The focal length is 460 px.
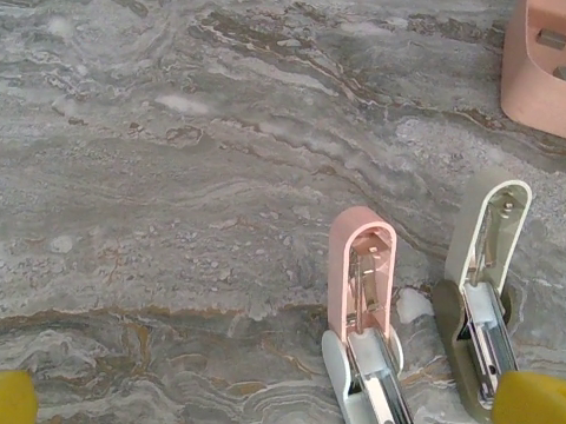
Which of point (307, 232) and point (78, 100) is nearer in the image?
point (307, 232)

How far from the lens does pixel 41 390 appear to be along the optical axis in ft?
0.61

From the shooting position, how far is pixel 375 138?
295mm

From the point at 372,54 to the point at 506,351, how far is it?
8.73 inches

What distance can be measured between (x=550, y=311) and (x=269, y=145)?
177mm

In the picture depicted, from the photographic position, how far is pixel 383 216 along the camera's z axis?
0.864ft

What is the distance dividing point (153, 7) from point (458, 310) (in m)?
0.29

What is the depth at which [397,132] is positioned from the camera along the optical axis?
301 mm

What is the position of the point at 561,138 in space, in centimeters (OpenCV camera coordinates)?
(18.7, -4.9, 32.0)

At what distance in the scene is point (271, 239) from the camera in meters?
0.24

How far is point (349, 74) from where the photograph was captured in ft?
1.06

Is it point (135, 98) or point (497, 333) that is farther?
point (135, 98)

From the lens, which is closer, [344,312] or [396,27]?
[344,312]

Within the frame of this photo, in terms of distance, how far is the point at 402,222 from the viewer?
26.3 centimetres

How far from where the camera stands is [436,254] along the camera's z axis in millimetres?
254

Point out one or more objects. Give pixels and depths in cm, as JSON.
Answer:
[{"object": "pink stapler", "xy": [363, 343], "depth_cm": 19.9}, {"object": "green stapler", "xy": [487, 296], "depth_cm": 21.9}, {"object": "marble table", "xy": [111, 118], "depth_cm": 27.3}]

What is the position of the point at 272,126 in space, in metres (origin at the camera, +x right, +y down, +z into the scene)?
(-0.006, -0.053, 0.288)

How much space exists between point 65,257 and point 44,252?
0.036 feet
